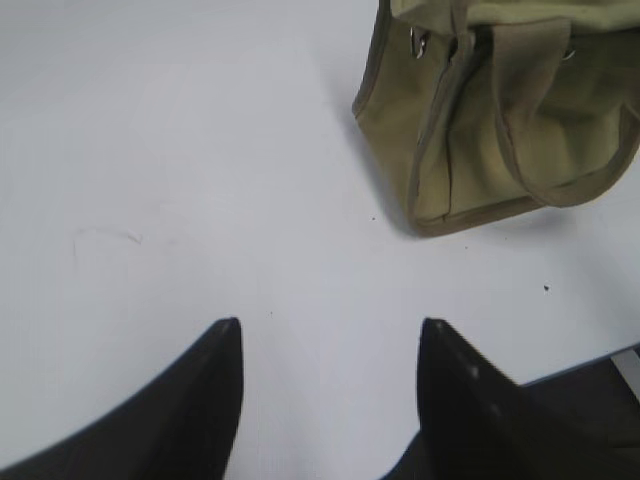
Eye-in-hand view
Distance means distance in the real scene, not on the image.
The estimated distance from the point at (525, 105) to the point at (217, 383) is 27 cm.
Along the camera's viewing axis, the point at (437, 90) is 29 cm out.
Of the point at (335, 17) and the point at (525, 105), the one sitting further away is the point at (335, 17).
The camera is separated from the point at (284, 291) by 35 cm.
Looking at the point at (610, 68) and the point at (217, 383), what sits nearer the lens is the point at (217, 383).
